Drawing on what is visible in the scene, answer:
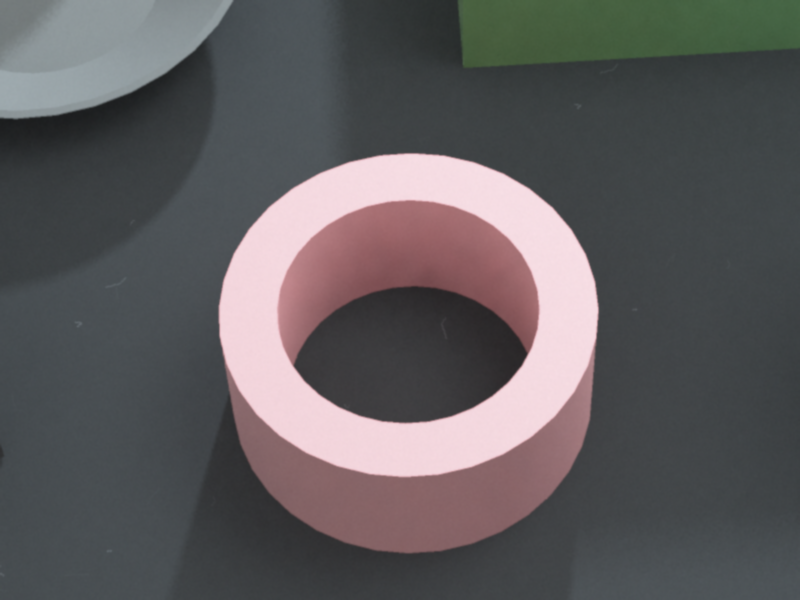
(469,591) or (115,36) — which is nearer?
(469,591)

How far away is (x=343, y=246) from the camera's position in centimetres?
74.0

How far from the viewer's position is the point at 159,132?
0.804 m

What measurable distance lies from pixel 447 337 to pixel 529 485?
6.8 centimetres

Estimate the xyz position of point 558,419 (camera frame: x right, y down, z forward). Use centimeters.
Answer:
(4.5, 3.4, 69.4)

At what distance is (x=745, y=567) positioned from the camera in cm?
71.5

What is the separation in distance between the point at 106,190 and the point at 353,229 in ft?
0.328

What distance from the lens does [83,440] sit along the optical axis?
2.440 ft

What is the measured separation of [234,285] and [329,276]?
1.68 inches

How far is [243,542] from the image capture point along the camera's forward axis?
2.376 feet

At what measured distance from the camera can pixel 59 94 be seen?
79.4 centimetres

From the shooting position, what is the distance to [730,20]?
0.800 meters

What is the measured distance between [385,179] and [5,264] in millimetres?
131

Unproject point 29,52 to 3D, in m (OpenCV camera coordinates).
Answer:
(-0.124, -0.083, 0.818)

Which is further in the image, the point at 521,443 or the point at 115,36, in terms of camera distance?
the point at 115,36

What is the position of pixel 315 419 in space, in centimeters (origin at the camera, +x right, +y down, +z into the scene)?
(-2.4, 3.4, 69.0)

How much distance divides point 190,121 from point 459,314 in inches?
4.56

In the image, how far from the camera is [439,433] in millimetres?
687

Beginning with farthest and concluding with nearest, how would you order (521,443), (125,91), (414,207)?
(125,91)
(414,207)
(521,443)

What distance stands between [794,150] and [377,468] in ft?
0.651

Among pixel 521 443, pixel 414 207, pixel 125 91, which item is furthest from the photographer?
pixel 125 91

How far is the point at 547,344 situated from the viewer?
0.701 meters
